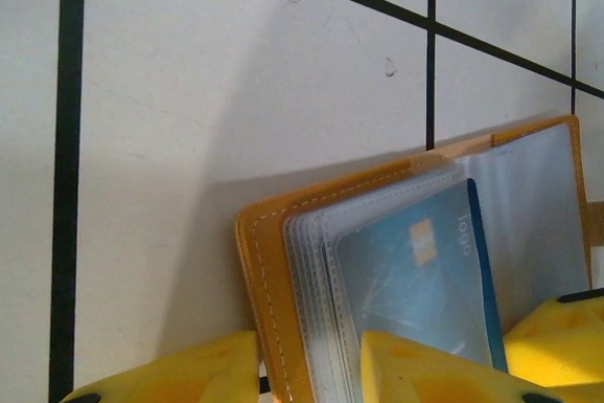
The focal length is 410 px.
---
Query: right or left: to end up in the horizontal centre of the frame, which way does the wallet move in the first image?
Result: left
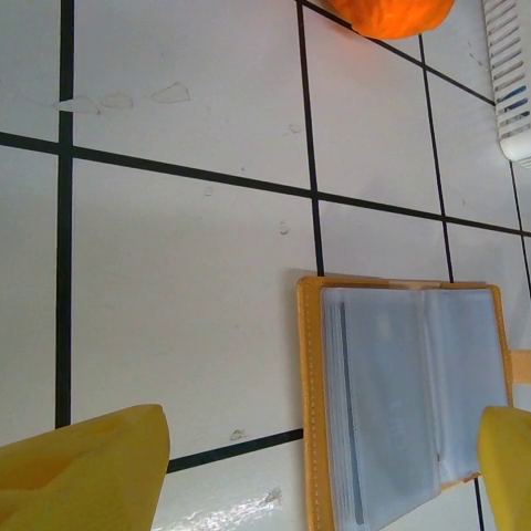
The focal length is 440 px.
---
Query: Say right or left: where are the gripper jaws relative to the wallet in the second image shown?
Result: left
